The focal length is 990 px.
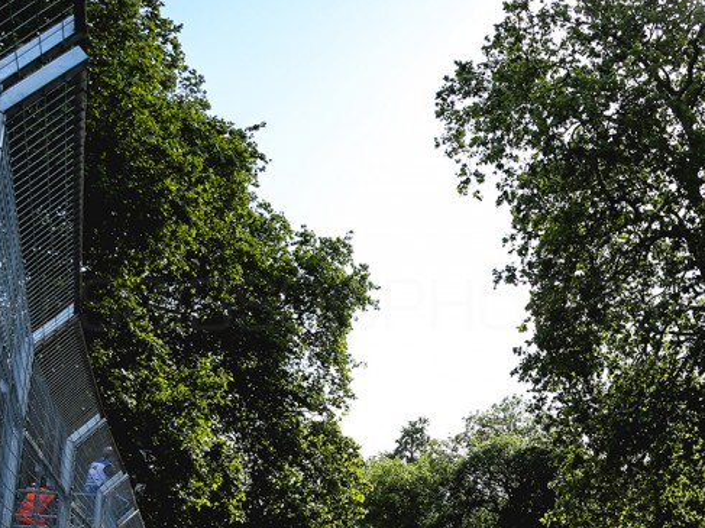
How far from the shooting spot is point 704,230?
19.9 m

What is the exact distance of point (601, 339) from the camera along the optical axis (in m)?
20.7

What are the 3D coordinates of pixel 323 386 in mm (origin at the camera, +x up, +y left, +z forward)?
(-3317, 742, 26892)

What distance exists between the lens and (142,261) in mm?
19680

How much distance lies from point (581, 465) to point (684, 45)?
945 centimetres

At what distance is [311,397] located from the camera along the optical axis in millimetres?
26169

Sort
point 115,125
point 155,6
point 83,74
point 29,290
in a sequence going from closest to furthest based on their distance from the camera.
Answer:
1. point 83,74
2. point 29,290
3. point 115,125
4. point 155,6

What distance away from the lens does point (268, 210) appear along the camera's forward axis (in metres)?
28.1

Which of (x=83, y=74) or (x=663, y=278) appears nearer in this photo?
(x=83, y=74)

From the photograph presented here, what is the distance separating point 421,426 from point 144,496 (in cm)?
4759

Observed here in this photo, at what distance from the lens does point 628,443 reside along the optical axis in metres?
19.7

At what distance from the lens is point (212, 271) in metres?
23.6

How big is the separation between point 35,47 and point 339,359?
2283cm

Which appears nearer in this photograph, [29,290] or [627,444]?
[29,290]

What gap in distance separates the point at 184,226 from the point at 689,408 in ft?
35.0

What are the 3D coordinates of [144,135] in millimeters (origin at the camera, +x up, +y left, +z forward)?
(2283, 3646, 18542)

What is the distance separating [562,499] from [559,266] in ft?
19.4

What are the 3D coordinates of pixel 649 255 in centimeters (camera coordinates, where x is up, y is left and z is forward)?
(21, -654, 2117)

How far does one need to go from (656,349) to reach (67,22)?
18.1 meters

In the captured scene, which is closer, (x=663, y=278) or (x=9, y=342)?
(x=9, y=342)

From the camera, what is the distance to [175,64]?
22.8 m

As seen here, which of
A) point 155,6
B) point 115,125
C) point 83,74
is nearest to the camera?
point 83,74

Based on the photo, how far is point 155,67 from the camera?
20.1m
